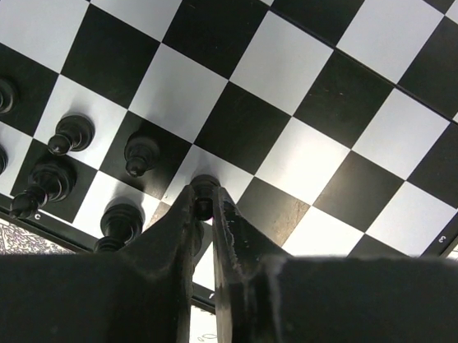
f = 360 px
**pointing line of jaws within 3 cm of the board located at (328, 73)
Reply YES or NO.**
NO

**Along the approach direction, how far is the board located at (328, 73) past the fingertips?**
38 mm

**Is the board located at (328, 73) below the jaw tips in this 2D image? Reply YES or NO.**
NO

